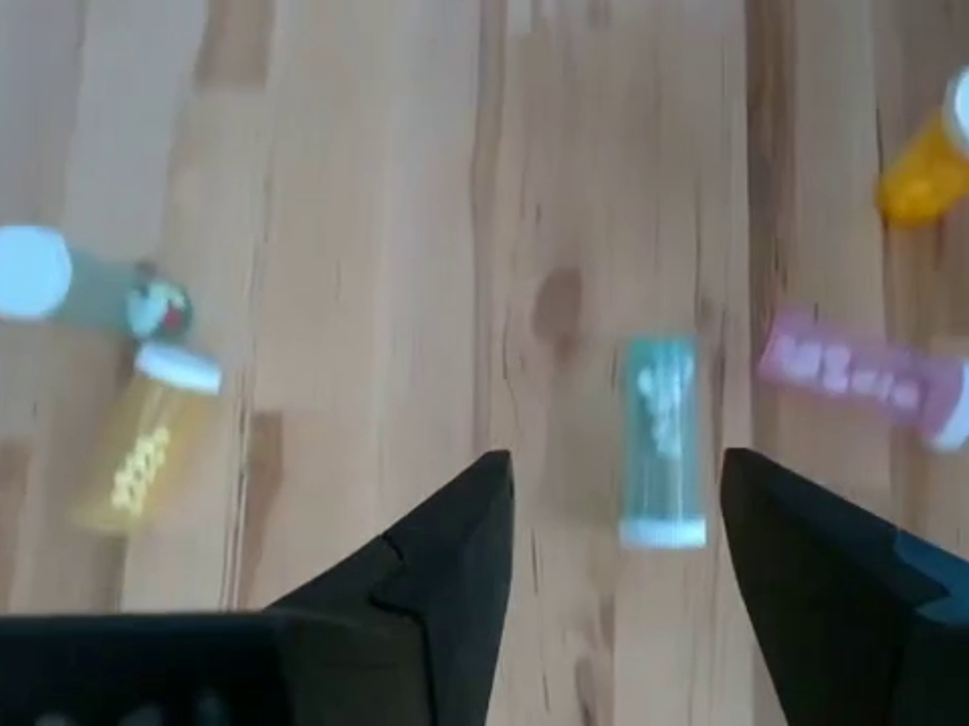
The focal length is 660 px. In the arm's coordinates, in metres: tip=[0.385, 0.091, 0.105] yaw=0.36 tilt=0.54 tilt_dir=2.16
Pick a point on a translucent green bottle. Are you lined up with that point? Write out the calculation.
Translucent green bottle: at (663, 513)
Spot straight below the gripper: (642, 474)
Error right in the picture ≈ 0.006 m
Error up in the picture ≈ -0.012 m
Picture right, in the arm's axes = (cos(yaw), sin(yaw)) = (cos(0.36), sin(0.36)) = (0.936, 0.352)
Picture up, in the arm's axes = (-sin(yaw), cos(yaw)) = (-0.352, 0.936)
Move = error right × picture right + error up × picture up = 0.006 × (0.936, 0.352) + (-0.012) × (-0.352, 0.936) = (0.010, -0.009) m
Goal = tip + move = (0.385, 0.091) + (0.010, -0.009) = (0.395, 0.082) m
Distance to move = √(0.010² + (-0.009)²) = 0.013 m
Lined up (within 0.02 m)? 0.013 < 0.02, so yes
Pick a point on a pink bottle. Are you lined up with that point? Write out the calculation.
Pink bottle: at (927, 390)
Spot straight below the gripper: (642, 474)
Error right in the picture ≈ 0.090 m
Error up in the picture ≈ 0.027 m
Picture right, in the arm's axes = (cos(yaw), sin(yaw)) = (cos(0.36), sin(0.36)) = (0.936, 0.352)
Picture up, in the arm's axes = (-sin(yaw), cos(yaw)) = (-0.352, 0.936)
Move = error right × picture right + error up × picture up = 0.090 × (0.936, 0.352) + 0.027 × (-0.352, 0.936) = (0.075, 0.057) m
Goal = tip + move = (0.385, 0.091) + (0.075, 0.057) = (0.460, 0.148) m
Distance to move = √(0.075² + 0.057²) = 0.094 m
Lined up (within 0.02 m)? 0.094 ≥ 0.02, so no
